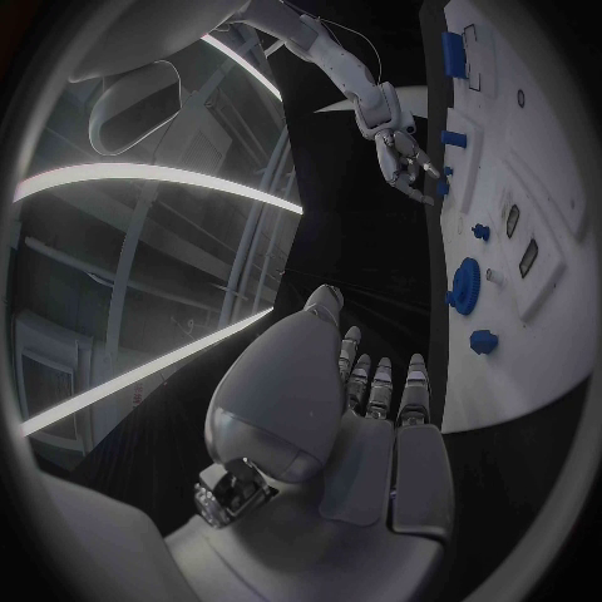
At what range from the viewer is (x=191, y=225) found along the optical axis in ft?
6.197

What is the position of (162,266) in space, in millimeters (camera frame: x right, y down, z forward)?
(-1720, -346, 1658)

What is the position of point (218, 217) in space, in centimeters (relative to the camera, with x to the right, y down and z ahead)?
(-123.9, -98.4, 221.7)

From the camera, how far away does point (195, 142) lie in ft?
5.427

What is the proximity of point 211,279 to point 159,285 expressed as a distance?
74.7cm

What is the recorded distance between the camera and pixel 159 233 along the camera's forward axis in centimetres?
149.6

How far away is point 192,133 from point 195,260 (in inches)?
55.92

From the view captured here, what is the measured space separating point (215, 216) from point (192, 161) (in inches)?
28.25

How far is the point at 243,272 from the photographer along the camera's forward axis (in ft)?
8.354

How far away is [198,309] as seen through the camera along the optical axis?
86.54 inches

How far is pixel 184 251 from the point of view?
1.785 m

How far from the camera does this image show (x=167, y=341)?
1880 mm

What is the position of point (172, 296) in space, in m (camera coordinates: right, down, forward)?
(-1.670, -0.055, 1.812)

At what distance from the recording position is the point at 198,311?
219.9cm

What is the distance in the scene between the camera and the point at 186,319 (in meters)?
2.044
